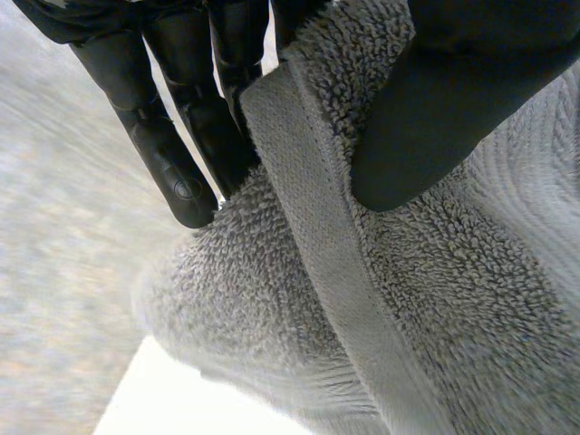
Say the depth of the spot at pixel <130, 157>. Spell it out. Twenty-three inches
Is the spot at pixel <4, 128> more than 9 inches from where the picture was taken? Yes
Estimate the camera's range to the spot at pixel <88, 84>. Spell it out. Twenty-one inches
the depth at the spot at pixel <106, 189>? Spell it out. Twenty-two inches
